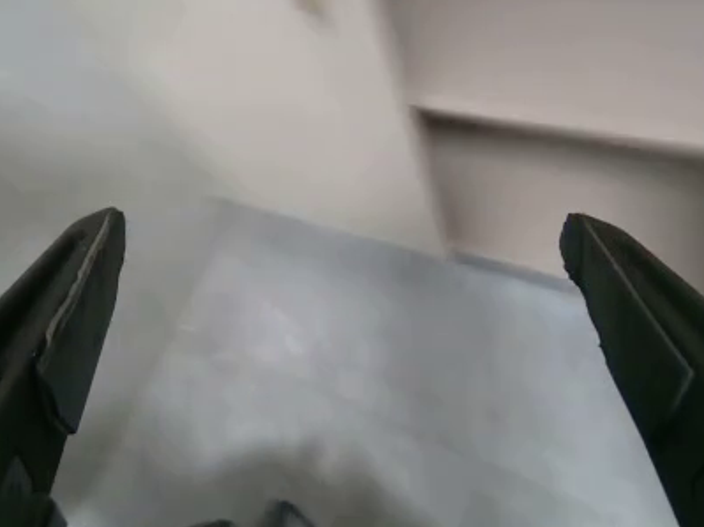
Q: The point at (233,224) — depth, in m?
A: About 1.07 meters.
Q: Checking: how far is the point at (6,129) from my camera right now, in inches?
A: About 26 inches.
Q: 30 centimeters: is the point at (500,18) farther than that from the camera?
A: Yes.
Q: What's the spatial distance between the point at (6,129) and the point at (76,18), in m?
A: About 0.16 meters.
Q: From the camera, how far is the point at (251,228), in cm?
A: About 108 centimeters.
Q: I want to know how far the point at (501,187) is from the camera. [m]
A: About 0.82 meters.
